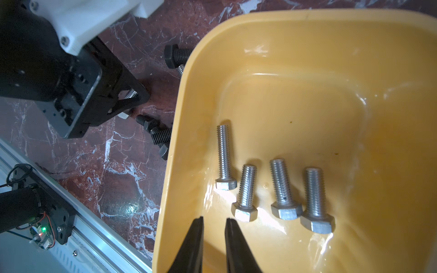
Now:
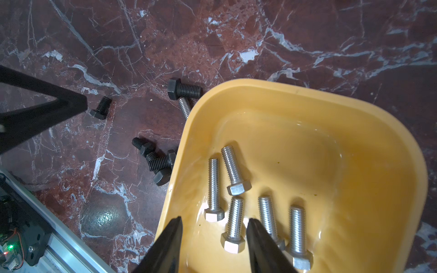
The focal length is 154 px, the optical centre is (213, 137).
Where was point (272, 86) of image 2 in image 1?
[275, 16]
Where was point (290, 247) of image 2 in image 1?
[308, 212]
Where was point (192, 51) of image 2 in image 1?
[188, 13]
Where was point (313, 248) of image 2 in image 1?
[335, 211]
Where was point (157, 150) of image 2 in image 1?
[161, 125]
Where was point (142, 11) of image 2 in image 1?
out of view
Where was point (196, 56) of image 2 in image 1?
[192, 17]
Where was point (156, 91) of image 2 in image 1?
[155, 64]
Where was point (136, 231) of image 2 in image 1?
[148, 208]
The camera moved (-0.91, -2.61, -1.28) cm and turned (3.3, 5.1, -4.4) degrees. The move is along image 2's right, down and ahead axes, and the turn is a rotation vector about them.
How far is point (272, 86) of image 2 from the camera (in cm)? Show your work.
In image 1: (275, 16)
Lens distortion: small, but non-square pixels can throw off triangulation
Depth by eye ≈ 11.5 cm
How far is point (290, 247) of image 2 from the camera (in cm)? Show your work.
In image 1: (308, 212)
Lens distortion: small, but non-square pixels can throw off triangulation
Depth by eye ≈ 15.4 cm
